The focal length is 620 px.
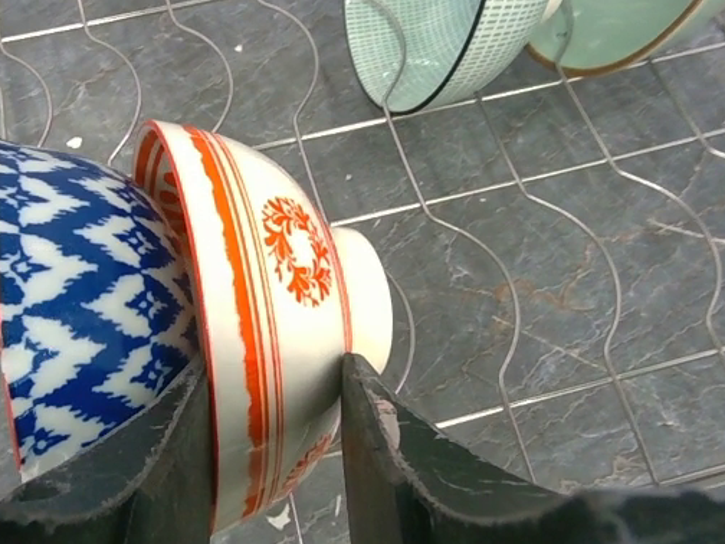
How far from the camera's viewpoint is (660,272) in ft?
0.950

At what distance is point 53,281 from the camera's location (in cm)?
11.1

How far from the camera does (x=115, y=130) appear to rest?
0.299 metres

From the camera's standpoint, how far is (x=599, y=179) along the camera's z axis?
0.307m

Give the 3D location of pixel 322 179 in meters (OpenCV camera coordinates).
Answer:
(-0.020, -0.044, 0.296)

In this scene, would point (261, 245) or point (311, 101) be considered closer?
point (261, 245)

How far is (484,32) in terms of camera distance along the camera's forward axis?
0.229 m

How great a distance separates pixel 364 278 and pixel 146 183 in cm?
6.3

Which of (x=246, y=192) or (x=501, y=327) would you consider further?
(x=501, y=327)

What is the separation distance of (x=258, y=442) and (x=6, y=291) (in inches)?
2.23

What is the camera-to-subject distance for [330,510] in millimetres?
237

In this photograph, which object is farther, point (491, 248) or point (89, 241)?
point (491, 248)

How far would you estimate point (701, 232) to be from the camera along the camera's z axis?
11.79 inches

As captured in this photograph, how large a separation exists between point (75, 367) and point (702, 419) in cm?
24.7

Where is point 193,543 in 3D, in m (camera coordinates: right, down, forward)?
(-0.029, 0.047, 0.103)

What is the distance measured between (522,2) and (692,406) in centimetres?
17.2

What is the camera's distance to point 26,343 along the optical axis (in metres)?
0.106

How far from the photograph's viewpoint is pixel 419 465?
0.083 m

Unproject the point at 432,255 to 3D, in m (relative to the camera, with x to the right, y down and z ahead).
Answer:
(0.030, -0.007, 0.284)

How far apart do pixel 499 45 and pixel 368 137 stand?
0.277 feet

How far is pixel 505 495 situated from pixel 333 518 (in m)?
0.181

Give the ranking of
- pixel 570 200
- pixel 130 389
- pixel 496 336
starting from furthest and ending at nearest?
pixel 570 200, pixel 496 336, pixel 130 389

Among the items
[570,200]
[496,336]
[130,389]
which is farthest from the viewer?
[570,200]
